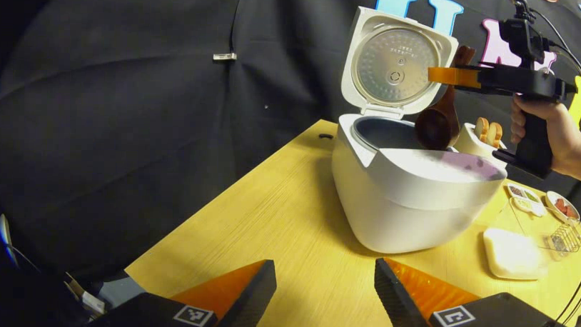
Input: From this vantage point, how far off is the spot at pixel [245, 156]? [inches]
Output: roughly 38.2 in
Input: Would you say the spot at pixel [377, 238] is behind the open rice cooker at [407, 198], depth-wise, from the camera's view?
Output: yes
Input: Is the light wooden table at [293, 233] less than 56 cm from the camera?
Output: yes
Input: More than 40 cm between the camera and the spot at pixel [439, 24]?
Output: yes
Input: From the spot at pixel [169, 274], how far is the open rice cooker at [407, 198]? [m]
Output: roughly 0.341 m
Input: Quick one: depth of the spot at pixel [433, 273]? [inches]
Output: roughly 11.0 in
